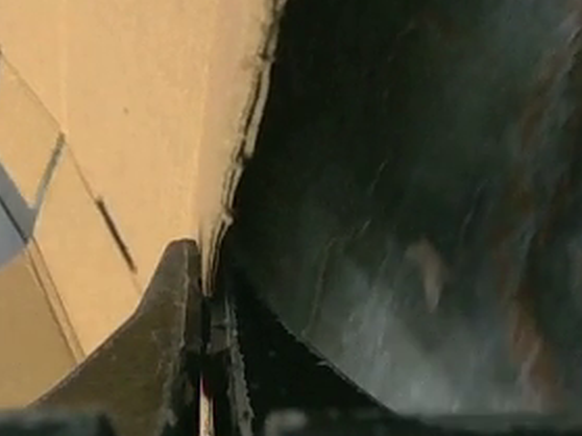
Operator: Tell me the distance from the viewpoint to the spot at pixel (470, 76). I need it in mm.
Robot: 118 mm
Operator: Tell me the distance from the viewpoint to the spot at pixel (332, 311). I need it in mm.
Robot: 161 mm
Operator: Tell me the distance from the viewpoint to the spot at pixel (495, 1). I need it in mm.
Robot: 111 mm
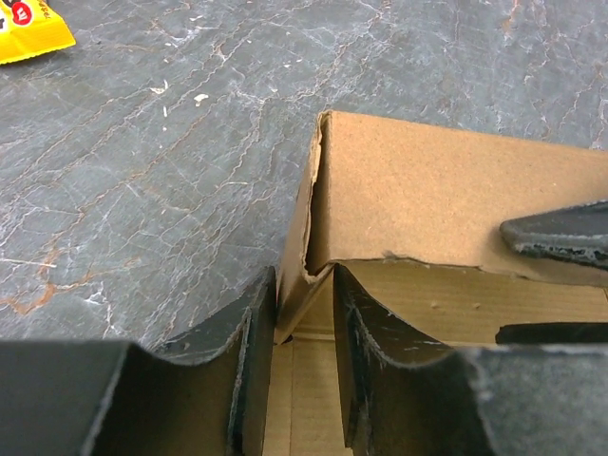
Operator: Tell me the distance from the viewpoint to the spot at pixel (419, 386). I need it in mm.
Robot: 41 mm
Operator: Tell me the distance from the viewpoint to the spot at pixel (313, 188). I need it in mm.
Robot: 105 mm
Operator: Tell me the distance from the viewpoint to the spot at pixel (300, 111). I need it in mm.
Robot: 232 mm
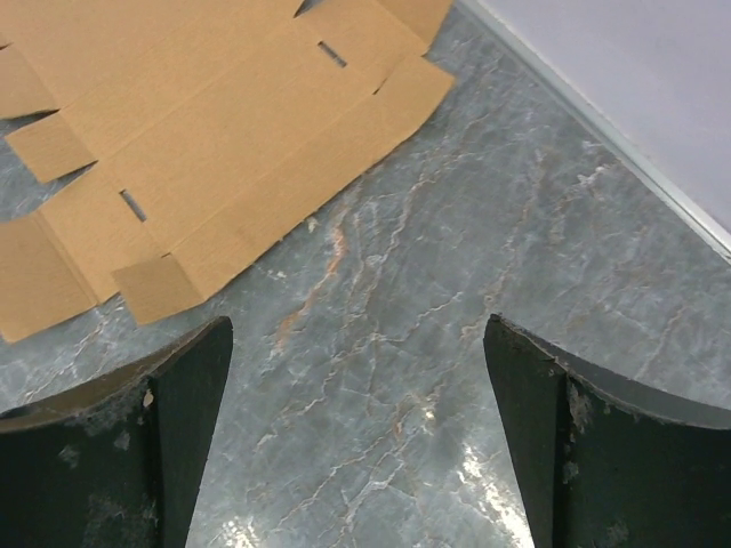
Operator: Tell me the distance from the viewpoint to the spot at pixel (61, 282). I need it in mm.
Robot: 280 mm
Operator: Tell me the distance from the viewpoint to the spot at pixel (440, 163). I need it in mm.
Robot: 294 mm
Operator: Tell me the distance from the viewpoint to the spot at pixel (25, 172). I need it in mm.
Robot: 313 mm
